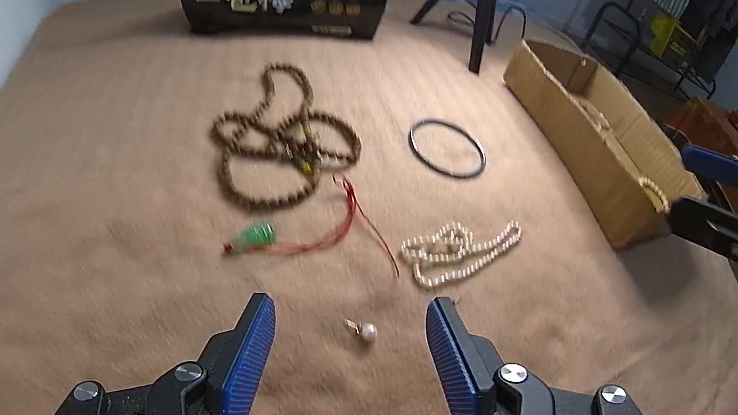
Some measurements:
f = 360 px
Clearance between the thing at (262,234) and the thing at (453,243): 81 millimeters
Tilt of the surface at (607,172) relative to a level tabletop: 78 degrees
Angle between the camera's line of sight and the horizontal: 51 degrees
